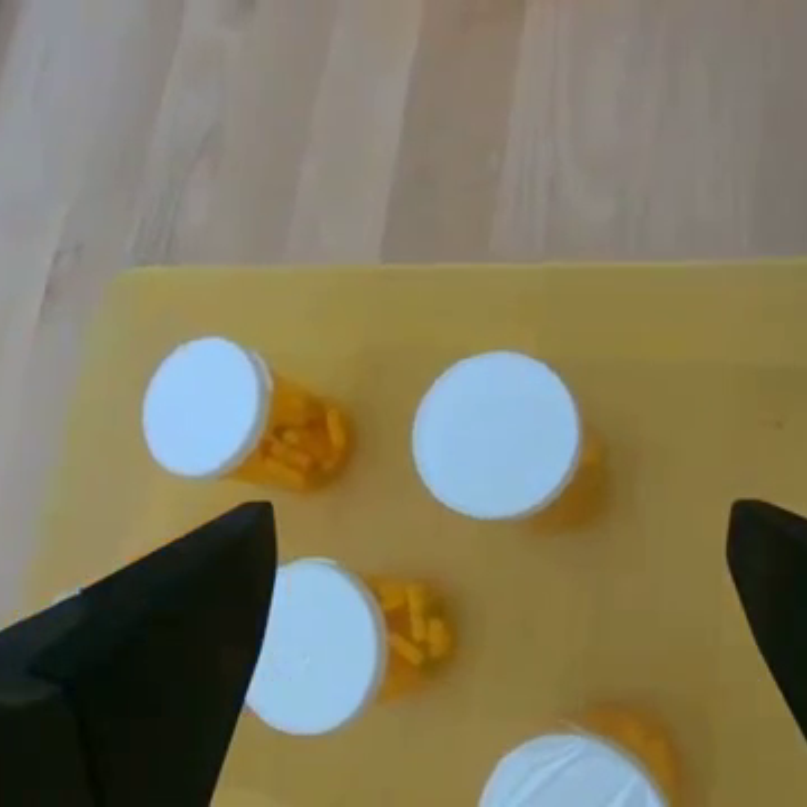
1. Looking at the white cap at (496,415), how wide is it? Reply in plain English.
4.4 centimeters, roughly.
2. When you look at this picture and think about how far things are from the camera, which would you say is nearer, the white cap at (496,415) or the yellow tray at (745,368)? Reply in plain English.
Closer: the white cap
